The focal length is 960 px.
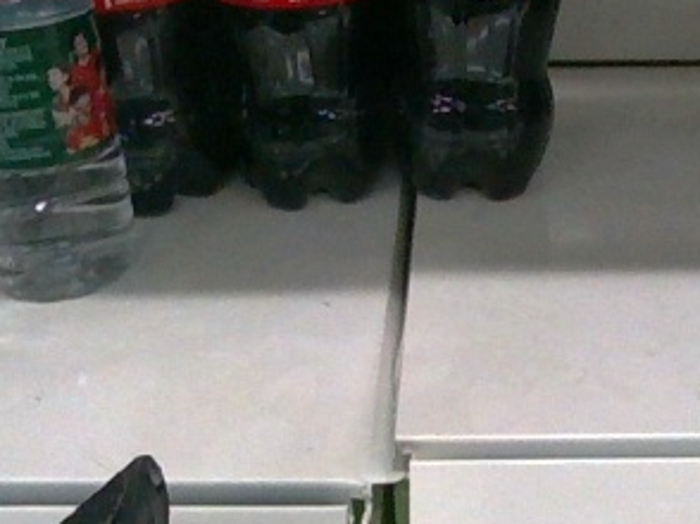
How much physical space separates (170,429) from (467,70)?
207 mm

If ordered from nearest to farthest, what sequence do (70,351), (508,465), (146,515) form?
1. (146,515)
2. (508,465)
3. (70,351)

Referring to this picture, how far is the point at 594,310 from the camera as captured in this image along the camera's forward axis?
37.3cm

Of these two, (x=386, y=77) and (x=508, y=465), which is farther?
(x=386, y=77)

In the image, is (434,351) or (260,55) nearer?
(434,351)

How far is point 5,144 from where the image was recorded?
0.38 m

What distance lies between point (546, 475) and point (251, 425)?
0.336 ft

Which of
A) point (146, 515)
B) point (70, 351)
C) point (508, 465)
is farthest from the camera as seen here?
point (70, 351)

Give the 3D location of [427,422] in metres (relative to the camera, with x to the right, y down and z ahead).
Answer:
(0.026, 0.054, 0.317)

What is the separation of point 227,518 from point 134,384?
7.5cm

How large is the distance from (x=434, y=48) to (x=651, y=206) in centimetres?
12.9

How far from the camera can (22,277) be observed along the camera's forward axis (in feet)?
1.33

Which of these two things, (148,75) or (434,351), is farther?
(148,75)

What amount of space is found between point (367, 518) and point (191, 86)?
0.768 feet

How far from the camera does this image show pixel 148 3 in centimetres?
43.0

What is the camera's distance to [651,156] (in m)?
0.50

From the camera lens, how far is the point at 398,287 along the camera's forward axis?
0.41 meters

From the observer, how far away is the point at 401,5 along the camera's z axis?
43.2cm

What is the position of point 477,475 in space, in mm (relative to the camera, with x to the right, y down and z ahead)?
(42, 70, 311)

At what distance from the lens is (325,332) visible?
385mm

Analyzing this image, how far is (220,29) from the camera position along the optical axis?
0.45 m

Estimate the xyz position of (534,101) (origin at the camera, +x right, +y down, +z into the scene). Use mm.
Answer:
(88, -76, 445)

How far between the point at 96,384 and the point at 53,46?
0.414ft
